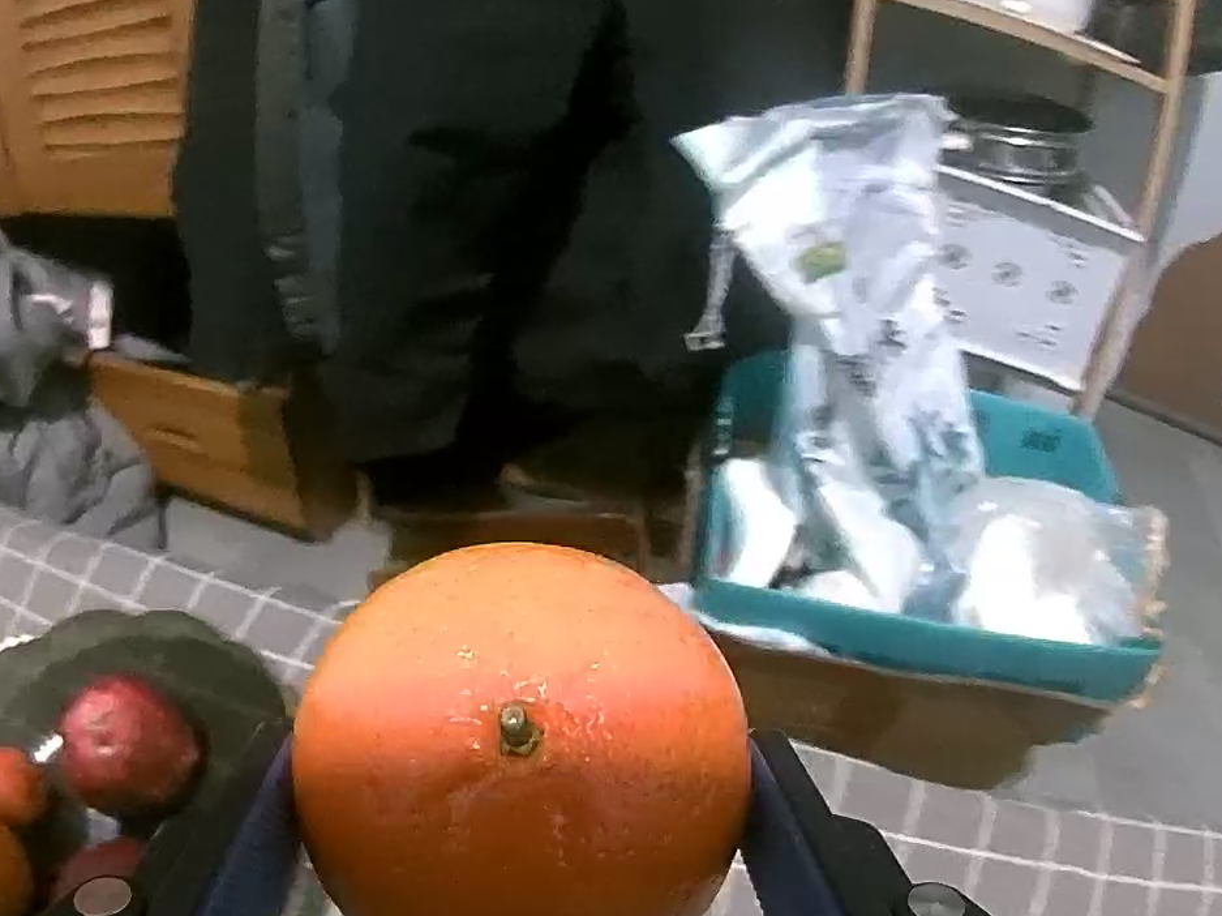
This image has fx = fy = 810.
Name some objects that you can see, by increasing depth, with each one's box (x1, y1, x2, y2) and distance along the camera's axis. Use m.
red apple: [59, 675, 205, 818], 0.330 m
white plastic bag: [677, 95, 982, 611], 0.452 m
white plastic bag: [951, 478, 1166, 645], 0.481 m
teal plastic basket: [694, 355, 1161, 702], 0.620 m

